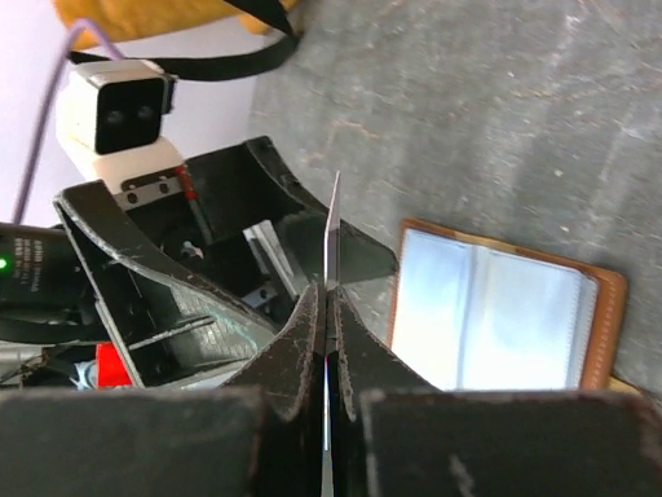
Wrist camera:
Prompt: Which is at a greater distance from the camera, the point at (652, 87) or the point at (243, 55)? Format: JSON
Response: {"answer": "point at (243, 55)"}

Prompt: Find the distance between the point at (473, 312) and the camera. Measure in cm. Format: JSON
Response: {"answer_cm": 26.7}

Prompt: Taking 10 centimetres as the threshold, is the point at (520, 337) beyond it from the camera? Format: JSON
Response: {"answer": true}

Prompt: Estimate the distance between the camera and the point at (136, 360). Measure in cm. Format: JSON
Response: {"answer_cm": 22.5}

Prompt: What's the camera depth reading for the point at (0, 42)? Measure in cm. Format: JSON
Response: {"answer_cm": 60.0}

